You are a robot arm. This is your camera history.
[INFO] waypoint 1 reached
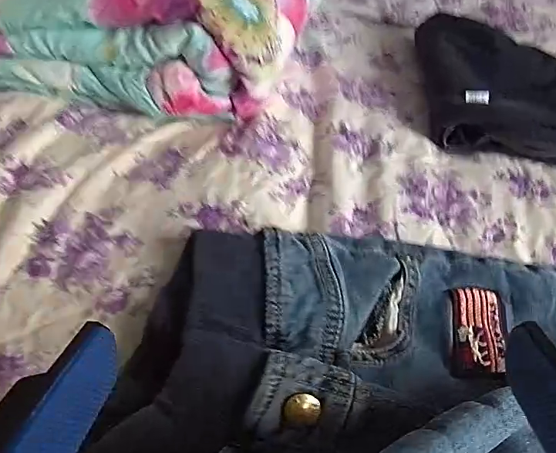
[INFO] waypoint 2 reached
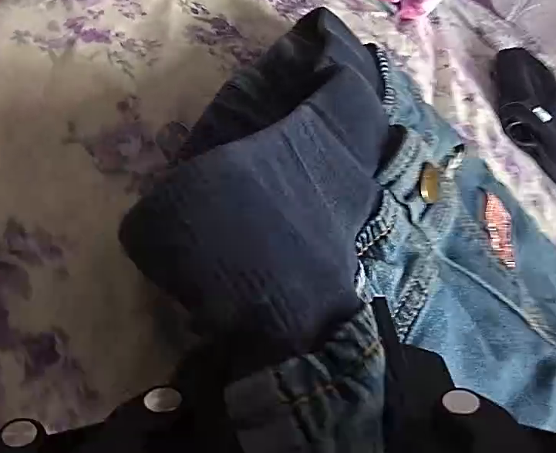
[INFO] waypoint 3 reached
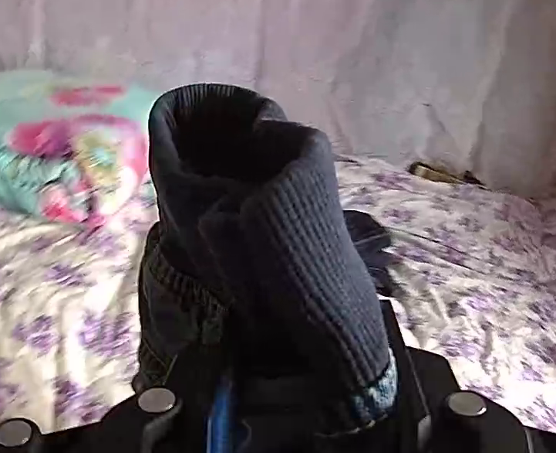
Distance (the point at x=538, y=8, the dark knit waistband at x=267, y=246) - 105.9 cm
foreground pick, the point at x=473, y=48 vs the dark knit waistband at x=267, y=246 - the dark knit waistband at x=267, y=246
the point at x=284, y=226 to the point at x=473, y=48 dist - 94.1 cm
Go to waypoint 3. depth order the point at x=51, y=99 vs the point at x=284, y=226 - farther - the point at x=51, y=99
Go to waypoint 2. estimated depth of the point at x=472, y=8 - 70.8 cm
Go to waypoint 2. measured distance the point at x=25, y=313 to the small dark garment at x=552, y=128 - 58.4 cm
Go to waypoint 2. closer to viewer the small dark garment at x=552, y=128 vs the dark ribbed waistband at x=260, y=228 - the dark ribbed waistband
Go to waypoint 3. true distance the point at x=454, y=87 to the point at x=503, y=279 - 39.1 cm
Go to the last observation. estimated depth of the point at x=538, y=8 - 84.0 cm
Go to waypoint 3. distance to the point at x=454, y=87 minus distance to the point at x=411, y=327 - 28.3 cm
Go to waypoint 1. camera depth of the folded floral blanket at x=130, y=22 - 35.2 cm
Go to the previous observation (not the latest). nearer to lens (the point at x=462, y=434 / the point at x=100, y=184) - the point at x=462, y=434
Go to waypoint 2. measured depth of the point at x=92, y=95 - 14.7 cm
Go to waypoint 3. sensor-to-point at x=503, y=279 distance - 79.5 cm
